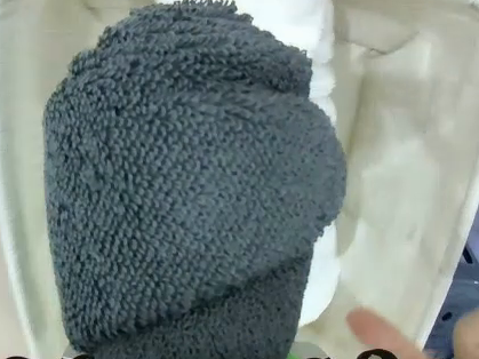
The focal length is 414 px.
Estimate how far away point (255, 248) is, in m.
0.087
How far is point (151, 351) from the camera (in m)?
0.092
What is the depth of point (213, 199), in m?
0.083
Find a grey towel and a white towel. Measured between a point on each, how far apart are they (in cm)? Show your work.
Grey towel: at (190, 218), depth ~ 8.3 cm
White towel: at (282, 17), depth ~ 15.7 cm
Gap in the image plane ~ 9.2 cm
Depth gap = 15.7 - 8.3 = 7.4 cm
Straight-line distance = sqrt(gap in the image plane**2 + depth gap**2) = sqrt(9.2**2 + 7.4**2) = 11.8 cm
